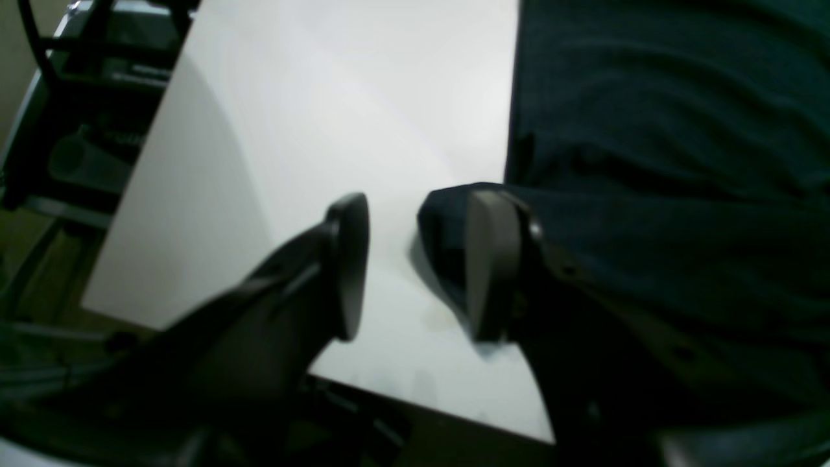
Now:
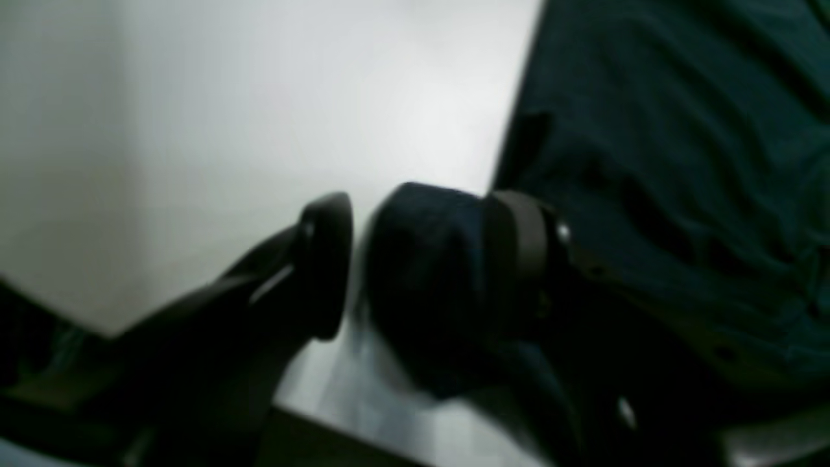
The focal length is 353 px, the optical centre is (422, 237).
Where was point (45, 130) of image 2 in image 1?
[230, 261]
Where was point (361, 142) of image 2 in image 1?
[404, 217]
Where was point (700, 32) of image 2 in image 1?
[663, 36]
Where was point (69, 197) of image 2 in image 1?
hidden
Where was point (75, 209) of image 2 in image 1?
hidden
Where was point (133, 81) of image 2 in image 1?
[267, 219]
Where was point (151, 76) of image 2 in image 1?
[275, 213]
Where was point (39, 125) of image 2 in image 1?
[227, 259]
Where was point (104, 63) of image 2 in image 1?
[250, 213]
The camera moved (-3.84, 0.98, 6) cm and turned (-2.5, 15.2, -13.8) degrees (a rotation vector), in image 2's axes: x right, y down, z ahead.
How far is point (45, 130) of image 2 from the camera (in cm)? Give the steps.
Same point in image 1: (230, 261)
Lens distortion: too large to triangulate
Depth by eye ≈ 13.1 cm
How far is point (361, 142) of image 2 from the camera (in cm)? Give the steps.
Same point in image 1: (404, 217)
Lens distortion: small
Without the rotation = (404, 217) rotated by (2.5, -15.2, 13.8) degrees = (315, 185)
Shift in x = 315 - 361 = -46 px
Pixels from centre = 315 - 422 = -107 px
Depth = (focal length * move right - pixels from centre * move ahead) / shift = (353 * (-3.84) - (-107) * 6) / (-46) = (-1355.52 - (-642)) / (-46) = -713.52 / (-46) = 15.5 cm
